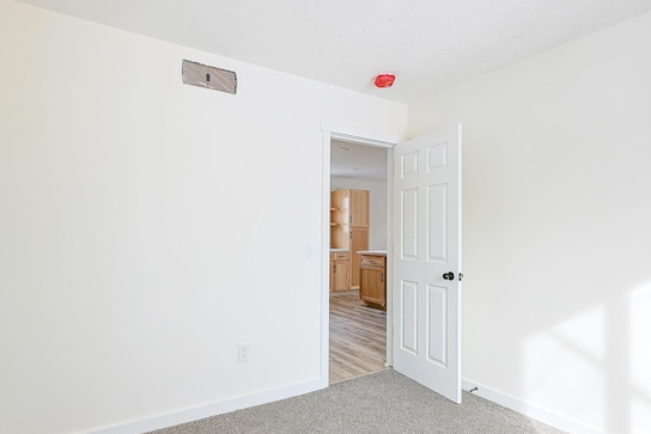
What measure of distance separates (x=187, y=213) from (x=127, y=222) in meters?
0.35

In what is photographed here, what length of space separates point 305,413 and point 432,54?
2.52m

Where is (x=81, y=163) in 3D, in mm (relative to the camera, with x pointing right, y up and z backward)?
(-1352, 297, -1982)

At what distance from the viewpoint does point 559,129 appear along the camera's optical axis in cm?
243

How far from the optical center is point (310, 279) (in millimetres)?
2815

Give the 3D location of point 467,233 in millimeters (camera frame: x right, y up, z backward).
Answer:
(1104, -136, -2967)

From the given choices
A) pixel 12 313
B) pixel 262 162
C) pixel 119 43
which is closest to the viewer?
pixel 12 313

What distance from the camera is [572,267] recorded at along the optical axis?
2.34m

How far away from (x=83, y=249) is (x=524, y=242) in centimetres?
277

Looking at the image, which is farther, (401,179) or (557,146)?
(401,179)

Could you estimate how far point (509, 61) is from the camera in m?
2.64

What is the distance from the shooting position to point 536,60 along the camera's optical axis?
2551mm

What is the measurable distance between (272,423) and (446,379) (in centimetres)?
130

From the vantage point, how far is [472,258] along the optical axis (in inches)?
115

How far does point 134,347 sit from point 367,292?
14.5 feet

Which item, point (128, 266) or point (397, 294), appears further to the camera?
point (397, 294)

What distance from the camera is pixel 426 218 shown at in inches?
116

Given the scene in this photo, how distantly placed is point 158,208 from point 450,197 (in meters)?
2.00

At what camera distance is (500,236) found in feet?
8.97

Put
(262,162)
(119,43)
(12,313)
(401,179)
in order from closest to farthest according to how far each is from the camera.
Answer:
1. (12,313)
2. (119,43)
3. (262,162)
4. (401,179)

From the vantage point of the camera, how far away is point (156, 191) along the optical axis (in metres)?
2.20

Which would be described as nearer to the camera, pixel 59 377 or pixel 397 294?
pixel 59 377

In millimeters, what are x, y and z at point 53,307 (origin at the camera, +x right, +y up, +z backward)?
(-1463, -489, -1885)
